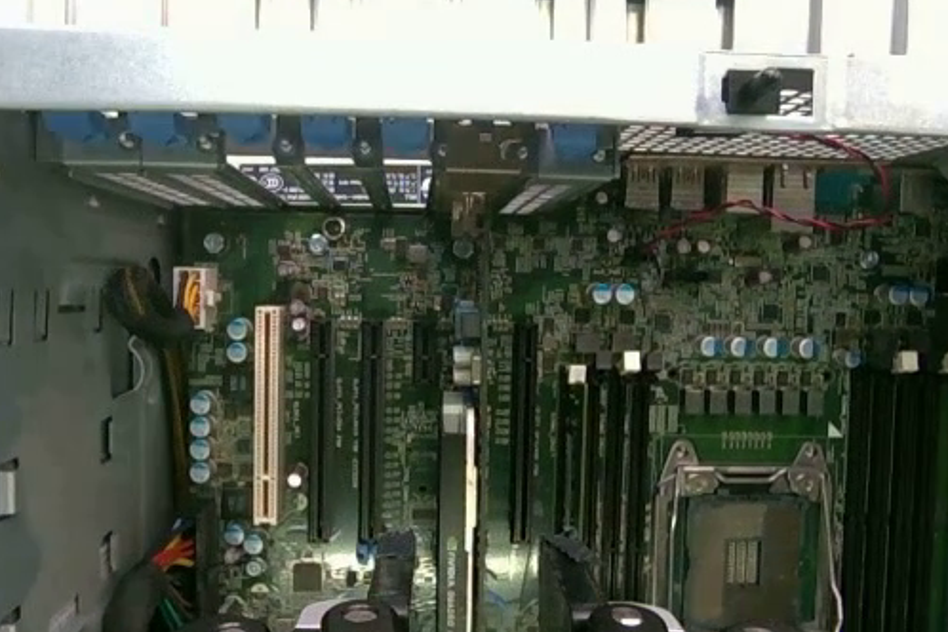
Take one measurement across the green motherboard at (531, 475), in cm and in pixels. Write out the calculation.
Real size ≈ 27.1 cm
Edges: (193, 487), (844, 464)
Size in the image = sqrt((844 - 193)^2 + (487 - 464)^2) = 651 px
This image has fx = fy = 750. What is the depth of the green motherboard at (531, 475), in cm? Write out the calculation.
Distance = focal length * real size / size in the image = 750 * 27.1 / 651 = 31.2 cm
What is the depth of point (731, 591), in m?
0.314
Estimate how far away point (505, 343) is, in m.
0.306
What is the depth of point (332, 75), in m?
0.153
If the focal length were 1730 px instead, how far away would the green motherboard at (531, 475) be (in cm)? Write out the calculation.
Distance = focal length * real size / size in the image = 1730 * 27.1 / 651 = 72.0 cm
